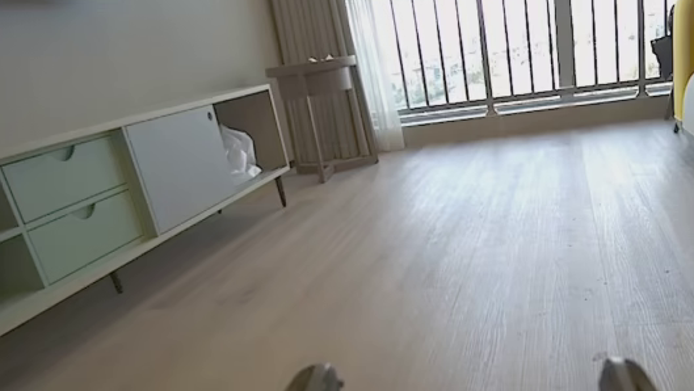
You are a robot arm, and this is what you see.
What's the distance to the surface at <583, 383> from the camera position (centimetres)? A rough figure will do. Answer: Estimated at 101 centimetres.
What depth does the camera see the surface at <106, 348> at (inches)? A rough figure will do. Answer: I'd say 64 inches.
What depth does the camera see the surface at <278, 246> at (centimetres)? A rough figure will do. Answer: I'd say 216 centimetres.
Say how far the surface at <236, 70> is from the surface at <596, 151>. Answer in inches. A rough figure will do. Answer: I get 63 inches.
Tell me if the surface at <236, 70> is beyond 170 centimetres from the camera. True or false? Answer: True.
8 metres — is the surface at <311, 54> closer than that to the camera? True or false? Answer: True.
